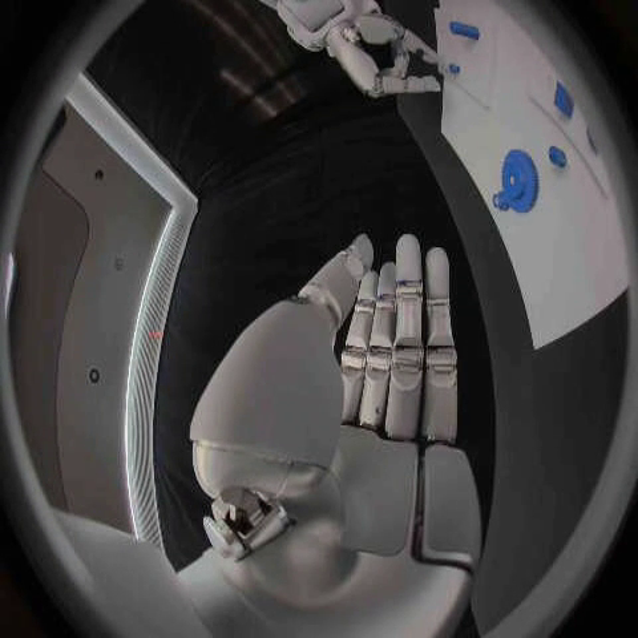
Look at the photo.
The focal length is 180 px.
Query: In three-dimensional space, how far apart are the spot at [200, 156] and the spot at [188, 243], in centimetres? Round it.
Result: Approximately 64 cm.
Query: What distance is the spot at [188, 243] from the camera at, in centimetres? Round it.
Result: Approximately 133 cm.
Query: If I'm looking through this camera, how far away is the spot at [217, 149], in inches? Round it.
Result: Approximately 41 in.
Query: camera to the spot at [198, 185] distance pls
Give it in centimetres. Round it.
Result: Approximately 133 cm.
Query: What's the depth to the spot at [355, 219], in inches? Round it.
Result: Approximately 28 in.
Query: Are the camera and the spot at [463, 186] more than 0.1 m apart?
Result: Yes.
